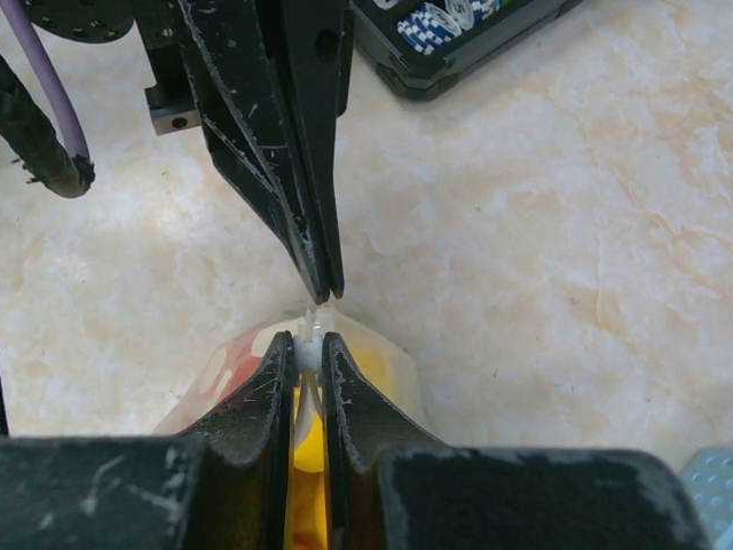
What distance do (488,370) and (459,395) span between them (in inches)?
1.14

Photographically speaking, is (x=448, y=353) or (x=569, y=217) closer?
(x=448, y=353)

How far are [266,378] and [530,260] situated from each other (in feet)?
1.094

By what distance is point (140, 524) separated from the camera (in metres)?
0.029

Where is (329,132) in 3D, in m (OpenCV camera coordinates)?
(-0.012, -0.044, 0.152)

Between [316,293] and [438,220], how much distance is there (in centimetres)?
25.1

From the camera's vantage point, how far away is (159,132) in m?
0.191

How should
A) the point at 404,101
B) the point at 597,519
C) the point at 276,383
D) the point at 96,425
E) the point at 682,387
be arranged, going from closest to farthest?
the point at 597,519 < the point at 276,383 < the point at 96,425 < the point at 682,387 < the point at 404,101

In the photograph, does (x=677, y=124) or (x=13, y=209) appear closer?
(x=13, y=209)

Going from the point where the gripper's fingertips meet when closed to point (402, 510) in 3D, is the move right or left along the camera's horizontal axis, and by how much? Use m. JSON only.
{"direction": "right", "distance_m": 0.019}

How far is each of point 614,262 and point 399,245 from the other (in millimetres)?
168

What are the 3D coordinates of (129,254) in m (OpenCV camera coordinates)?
(-0.191, -0.016, 0.384)

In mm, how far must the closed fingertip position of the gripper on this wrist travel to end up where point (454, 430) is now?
247

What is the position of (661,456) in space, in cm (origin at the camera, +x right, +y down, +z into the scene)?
(20.9, 12.9, 36.7)

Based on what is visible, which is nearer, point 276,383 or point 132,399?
point 276,383

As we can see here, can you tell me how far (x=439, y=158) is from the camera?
0.417 meters

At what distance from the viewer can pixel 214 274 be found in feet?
1.260

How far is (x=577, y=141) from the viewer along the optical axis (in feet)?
1.399

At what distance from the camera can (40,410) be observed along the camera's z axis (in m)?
0.351

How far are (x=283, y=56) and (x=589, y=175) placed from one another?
1.137ft

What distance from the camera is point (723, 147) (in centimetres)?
43.1

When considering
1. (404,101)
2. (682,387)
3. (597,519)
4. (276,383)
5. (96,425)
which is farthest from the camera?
(404,101)

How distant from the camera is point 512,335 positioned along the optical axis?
38.3 cm

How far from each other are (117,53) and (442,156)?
0.305 m

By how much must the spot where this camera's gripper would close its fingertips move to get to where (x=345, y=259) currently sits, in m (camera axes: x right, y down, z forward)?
(-0.001, -0.034, 0.244)

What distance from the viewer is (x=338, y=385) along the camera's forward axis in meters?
0.101

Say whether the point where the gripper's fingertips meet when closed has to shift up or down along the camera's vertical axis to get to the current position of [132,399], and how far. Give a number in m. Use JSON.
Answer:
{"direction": "down", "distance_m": 0.072}
